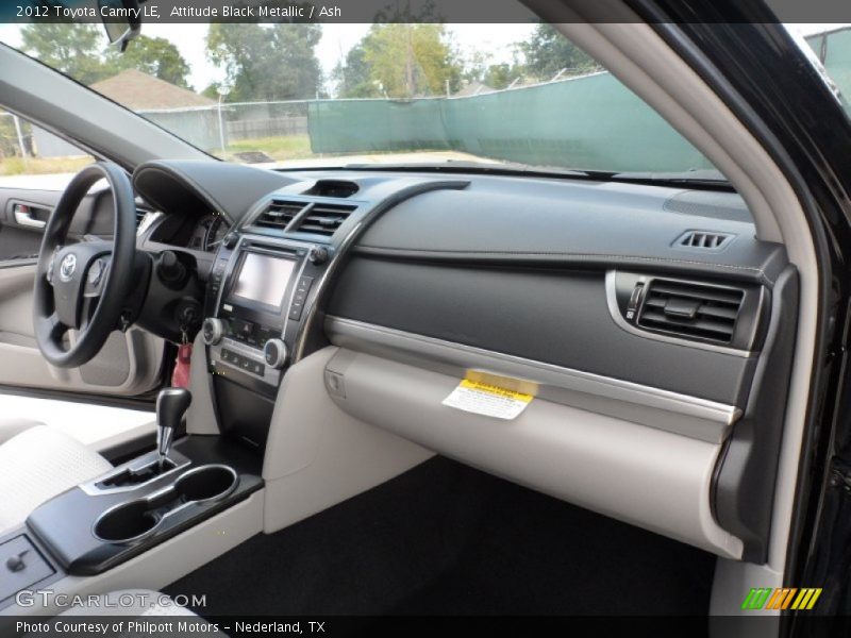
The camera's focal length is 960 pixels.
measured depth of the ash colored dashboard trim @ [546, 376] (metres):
1.03
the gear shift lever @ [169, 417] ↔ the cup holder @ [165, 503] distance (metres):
0.12
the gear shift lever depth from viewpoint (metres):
1.26
